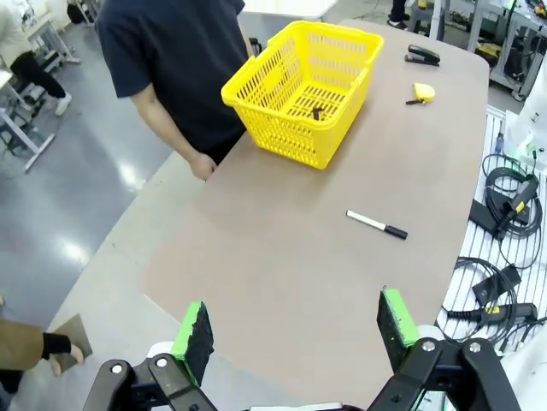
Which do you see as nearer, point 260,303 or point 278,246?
point 260,303

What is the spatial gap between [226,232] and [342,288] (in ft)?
0.908

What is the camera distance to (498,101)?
180.2 centimetres

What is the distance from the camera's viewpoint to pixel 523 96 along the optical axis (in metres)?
1.735

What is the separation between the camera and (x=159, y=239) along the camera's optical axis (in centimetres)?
174.1

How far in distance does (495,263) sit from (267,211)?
613 millimetres

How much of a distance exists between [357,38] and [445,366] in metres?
0.766

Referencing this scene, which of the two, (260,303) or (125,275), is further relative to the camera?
(125,275)

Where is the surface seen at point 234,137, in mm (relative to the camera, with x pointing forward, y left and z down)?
(1002, 123, -233)

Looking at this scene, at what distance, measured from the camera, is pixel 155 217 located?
1.822 meters

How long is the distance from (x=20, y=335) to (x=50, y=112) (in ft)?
9.289

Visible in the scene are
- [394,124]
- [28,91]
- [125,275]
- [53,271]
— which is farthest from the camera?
[28,91]

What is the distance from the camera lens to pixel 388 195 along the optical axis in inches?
25.62

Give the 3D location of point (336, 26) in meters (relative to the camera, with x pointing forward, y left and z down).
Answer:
(0.686, -0.165, -0.461)

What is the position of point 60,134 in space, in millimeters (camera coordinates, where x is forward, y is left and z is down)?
(2590, 2165, -755)

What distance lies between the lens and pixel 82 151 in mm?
2366

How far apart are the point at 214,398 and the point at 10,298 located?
6.146 feet

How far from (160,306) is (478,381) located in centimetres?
64.6

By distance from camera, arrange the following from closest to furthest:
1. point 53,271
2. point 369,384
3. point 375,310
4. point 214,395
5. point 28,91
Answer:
1. point 369,384
2. point 375,310
3. point 214,395
4. point 53,271
5. point 28,91

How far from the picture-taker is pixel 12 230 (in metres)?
2.079

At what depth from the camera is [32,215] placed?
2.110 m

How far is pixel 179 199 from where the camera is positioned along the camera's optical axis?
1853 millimetres

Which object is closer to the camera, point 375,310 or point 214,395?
point 375,310
